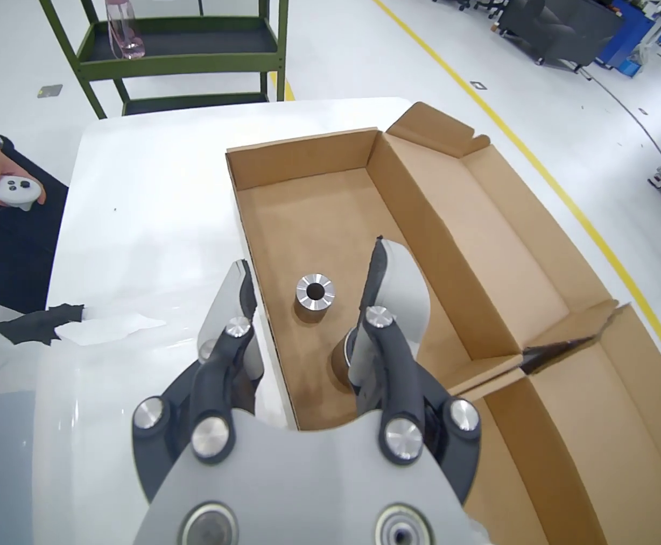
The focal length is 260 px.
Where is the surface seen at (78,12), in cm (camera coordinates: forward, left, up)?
(157.2, 198.4, 204.7)

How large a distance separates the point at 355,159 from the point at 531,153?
1787 mm

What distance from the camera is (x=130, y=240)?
301 mm

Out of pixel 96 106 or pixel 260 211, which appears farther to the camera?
pixel 96 106

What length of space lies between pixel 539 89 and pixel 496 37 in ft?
3.284

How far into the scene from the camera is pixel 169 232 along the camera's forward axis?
31.4cm

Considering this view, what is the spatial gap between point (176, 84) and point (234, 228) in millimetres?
1571

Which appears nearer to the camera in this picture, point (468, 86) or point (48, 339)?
point (48, 339)

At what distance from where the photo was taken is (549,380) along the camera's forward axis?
238 mm

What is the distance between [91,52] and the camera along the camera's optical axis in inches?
26.77

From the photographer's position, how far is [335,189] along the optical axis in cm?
37.4

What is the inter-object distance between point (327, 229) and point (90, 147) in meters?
0.386

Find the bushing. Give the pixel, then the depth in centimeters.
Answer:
(315,297), 26.3 centimeters

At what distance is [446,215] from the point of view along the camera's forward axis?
0.300 meters

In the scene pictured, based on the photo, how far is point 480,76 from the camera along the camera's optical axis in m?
1.929

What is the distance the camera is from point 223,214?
336mm

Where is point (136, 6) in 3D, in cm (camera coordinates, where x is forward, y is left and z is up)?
(104.9, 96.3, 132.3)
